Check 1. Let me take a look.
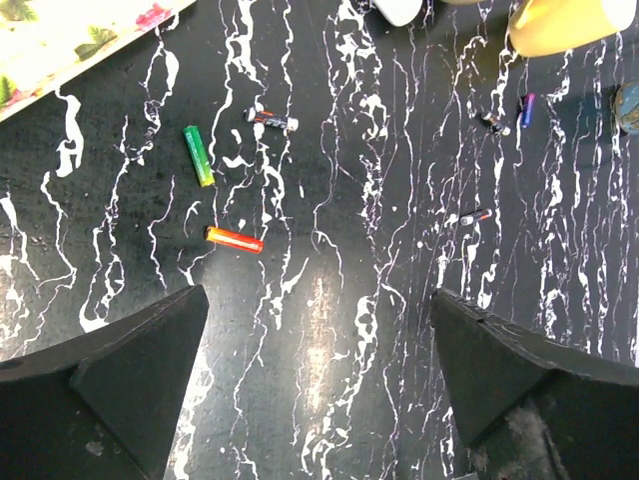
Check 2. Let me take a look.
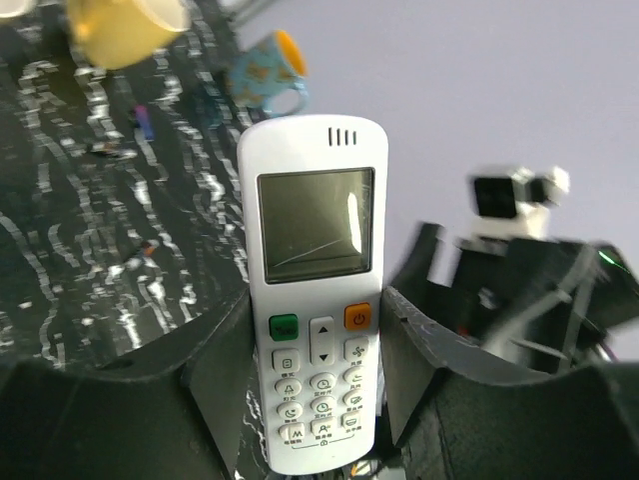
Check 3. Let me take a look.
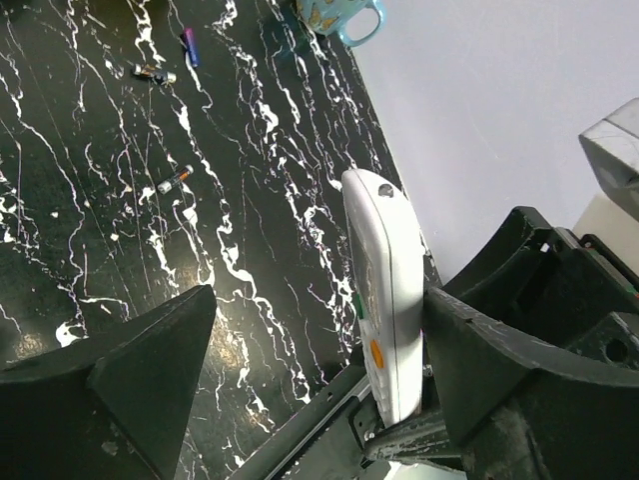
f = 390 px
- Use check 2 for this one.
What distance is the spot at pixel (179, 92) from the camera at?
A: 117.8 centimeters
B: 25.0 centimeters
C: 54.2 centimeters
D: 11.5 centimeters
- C
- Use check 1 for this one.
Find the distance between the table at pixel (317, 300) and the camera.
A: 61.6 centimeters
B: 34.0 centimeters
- B
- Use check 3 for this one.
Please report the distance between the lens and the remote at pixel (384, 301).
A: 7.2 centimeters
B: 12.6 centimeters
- B
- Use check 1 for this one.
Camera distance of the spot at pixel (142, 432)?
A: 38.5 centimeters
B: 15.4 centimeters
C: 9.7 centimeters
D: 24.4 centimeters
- C
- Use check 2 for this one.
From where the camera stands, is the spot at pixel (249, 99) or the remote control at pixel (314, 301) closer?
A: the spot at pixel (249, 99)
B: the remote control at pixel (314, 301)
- B
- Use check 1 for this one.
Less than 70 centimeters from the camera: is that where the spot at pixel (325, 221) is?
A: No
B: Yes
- B
